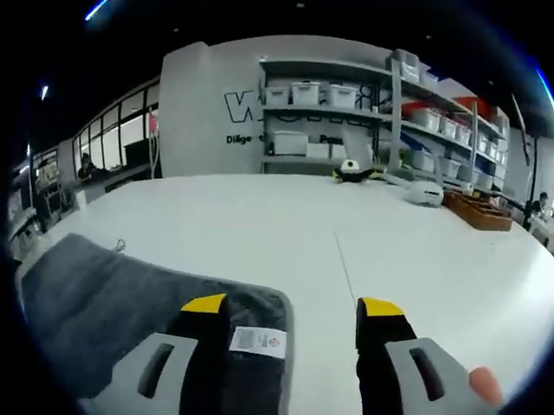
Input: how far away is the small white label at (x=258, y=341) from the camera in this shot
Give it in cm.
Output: Approximately 14.0cm.
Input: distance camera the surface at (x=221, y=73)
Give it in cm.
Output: I'd say 186.1cm.
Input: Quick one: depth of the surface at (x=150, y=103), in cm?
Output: I'd estimate 236.6cm.
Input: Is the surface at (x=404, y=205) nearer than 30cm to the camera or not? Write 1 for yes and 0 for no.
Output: 0
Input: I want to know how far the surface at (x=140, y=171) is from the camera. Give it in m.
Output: The depth is 2.081m.
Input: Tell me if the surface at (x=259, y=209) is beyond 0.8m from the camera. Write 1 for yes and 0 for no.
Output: 0
